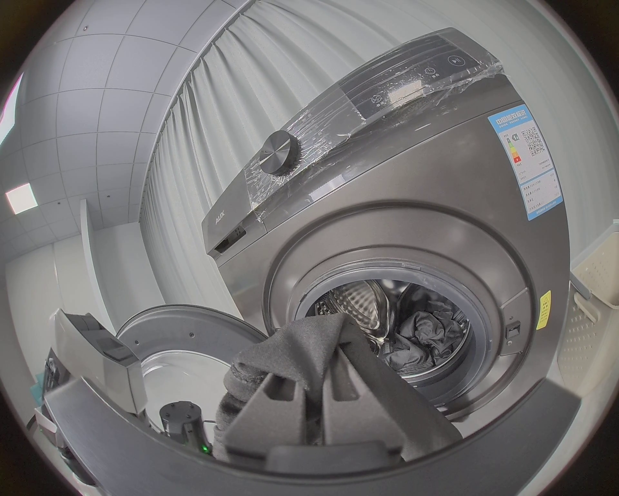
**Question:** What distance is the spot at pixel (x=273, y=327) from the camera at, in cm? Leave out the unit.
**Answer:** 33.5

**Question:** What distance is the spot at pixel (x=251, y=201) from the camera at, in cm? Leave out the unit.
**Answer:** 24.6

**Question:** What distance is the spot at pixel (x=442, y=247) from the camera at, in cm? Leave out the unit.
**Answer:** 15.3

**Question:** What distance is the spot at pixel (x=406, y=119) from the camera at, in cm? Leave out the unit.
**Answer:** 12.6

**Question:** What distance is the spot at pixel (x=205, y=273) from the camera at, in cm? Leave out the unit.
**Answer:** 142.8

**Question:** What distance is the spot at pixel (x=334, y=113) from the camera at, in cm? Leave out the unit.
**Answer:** 15.9

